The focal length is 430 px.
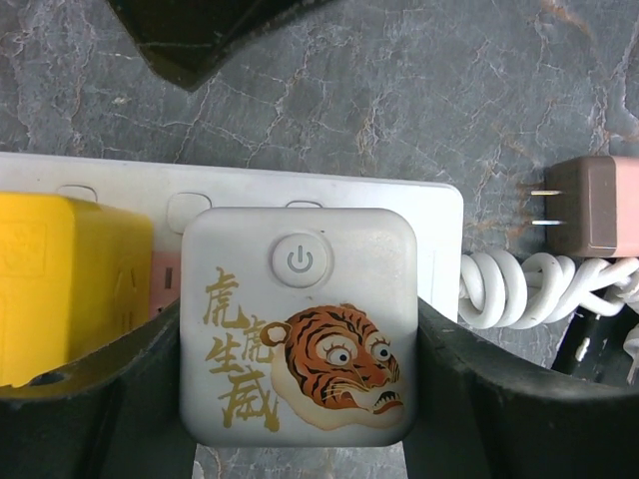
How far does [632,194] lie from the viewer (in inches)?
7.05

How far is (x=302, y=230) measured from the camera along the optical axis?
9.7cm

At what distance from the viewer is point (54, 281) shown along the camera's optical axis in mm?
96

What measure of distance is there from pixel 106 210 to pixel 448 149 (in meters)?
0.14

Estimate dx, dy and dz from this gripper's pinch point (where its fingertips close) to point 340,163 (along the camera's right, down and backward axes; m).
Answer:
(0.016, -0.053, -0.043)

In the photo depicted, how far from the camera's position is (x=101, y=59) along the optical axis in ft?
0.60

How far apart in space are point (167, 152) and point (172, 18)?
0.10 m

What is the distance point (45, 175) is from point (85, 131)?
4.1 cm

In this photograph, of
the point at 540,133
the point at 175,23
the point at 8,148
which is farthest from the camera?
the point at 540,133

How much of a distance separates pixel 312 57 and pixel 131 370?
16.2 cm

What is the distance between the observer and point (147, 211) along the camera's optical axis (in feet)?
0.51

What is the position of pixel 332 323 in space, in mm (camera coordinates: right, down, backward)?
(3, 19, -96)

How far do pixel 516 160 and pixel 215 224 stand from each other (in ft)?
0.51

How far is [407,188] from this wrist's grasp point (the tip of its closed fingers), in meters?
0.06

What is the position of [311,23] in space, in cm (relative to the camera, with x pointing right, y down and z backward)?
(-0.4, -9.7, -19.2)

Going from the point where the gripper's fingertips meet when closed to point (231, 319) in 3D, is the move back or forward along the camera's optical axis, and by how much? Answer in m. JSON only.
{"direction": "back", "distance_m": 0.053}

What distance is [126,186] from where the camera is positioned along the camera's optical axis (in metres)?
0.15

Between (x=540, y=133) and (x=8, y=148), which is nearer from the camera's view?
(x=8, y=148)

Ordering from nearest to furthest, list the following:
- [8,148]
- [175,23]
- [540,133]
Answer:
[175,23], [8,148], [540,133]

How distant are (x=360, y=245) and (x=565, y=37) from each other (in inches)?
6.96

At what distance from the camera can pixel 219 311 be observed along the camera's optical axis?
0.314 feet

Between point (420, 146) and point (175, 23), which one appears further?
point (420, 146)

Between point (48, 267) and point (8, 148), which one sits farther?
point (8, 148)

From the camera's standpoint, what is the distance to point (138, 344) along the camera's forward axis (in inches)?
3.33

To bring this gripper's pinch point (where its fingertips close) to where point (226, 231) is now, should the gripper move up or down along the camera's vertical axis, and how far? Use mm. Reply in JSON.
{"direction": "up", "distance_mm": 21}

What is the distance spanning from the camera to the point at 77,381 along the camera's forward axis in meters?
0.07

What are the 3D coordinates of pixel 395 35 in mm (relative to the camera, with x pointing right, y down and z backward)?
(34, -92, -196)
